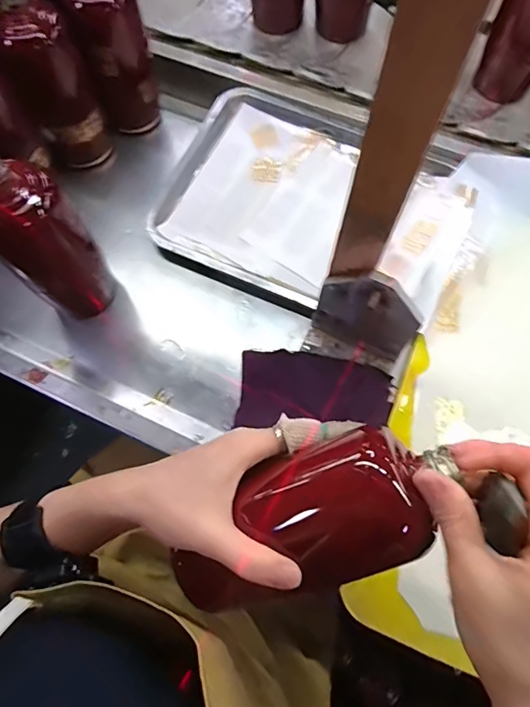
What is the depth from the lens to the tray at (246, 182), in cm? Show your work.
Edge pixels: (288, 101), (225, 285)
Real span across the view: about 23.6 cm
Apparent span = sqrt((288 - 225)^2 + (285 - 101)^2) = 194 px
Focal length: about 430 px
Distance from the camera = focal length * real span / apparent span = 430 * 23.6 / 194 = 52.3 cm
